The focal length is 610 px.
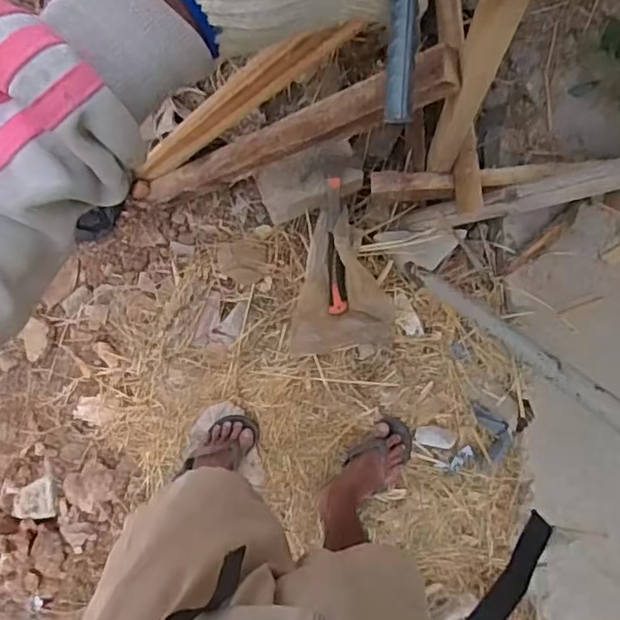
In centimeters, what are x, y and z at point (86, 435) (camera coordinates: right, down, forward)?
(-52.5, 29.5, 141.9)

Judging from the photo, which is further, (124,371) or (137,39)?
(124,371)

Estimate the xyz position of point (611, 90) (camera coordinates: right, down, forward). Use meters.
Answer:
(0.604, -0.441, 1.214)

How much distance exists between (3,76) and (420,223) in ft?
3.755

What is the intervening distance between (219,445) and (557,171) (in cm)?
89.1

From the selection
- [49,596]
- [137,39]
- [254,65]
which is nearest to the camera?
[137,39]

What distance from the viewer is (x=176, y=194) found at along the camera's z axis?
135.8cm

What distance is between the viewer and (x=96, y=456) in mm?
1409

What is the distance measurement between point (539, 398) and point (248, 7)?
1161 millimetres

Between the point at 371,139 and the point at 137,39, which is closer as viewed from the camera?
the point at 137,39

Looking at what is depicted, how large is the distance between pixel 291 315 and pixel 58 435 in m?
0.622

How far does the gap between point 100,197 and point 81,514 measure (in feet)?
4.248

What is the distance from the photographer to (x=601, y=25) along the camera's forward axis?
1.253 metres

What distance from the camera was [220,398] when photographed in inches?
54.64

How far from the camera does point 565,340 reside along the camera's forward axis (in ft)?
4.151

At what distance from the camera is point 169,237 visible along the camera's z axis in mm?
1408

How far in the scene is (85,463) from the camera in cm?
141.0

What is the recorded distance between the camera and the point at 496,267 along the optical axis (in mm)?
1292

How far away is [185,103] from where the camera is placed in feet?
4.313

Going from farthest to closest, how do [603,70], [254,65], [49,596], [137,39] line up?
[49,596] > [603,70] > [254,65] > [137,39]

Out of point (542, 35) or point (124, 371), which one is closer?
point (542, 35)

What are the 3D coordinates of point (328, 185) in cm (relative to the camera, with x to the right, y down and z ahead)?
(3.8, -25.7, 125.6)

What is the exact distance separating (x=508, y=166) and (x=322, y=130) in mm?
441
